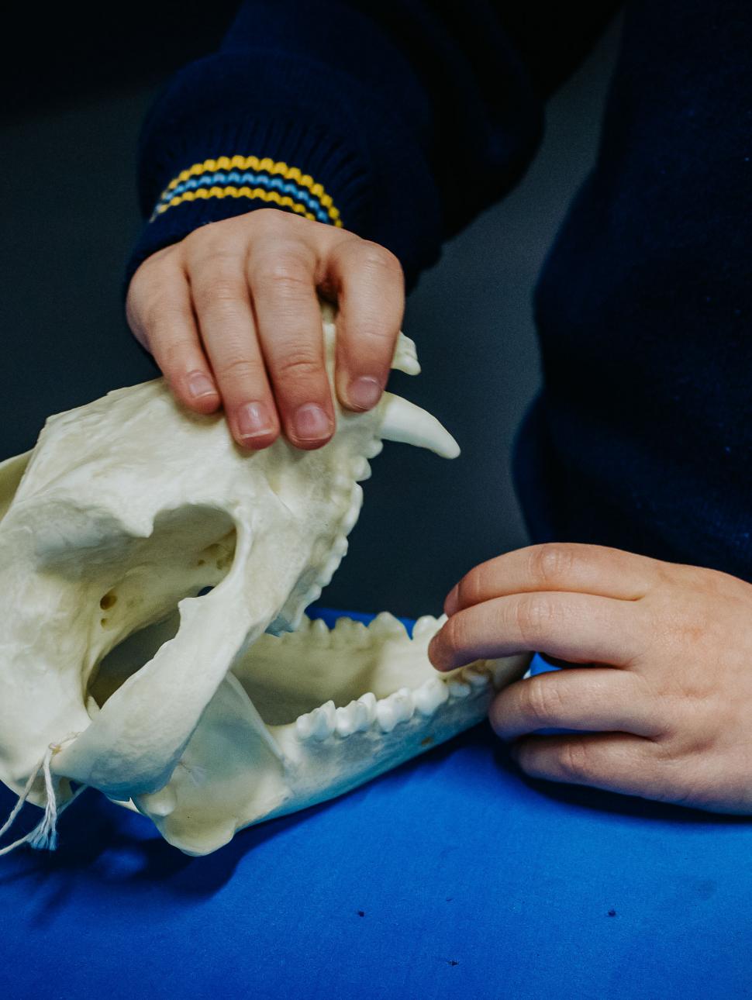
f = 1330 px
Q1. Please report the distance between the lens and the lower jaw near column 321, row 730.
A1. Roughly 37.3 centimetres

Q2. Please report the distance between the lens and point column 573, row 572.
A2. Roughly 38.4 centimetres

Q3. Please report the distance between the lens and point column 680, row 739.
A3. Roughly 37.1 centimetres

Q4. Please report the distance between the lens and point column 351, row 350.
A4. Roughly 36.7 centimetres

Q5. Please report the distance between the lens and point column 353, row 271.
A5. Roughly 38.0 centimetres

Q6. Tell me how far it is between the lower jaw near column 321, row 730 and point column 351, row 350.
A6. Roughly 10.7 centimetres

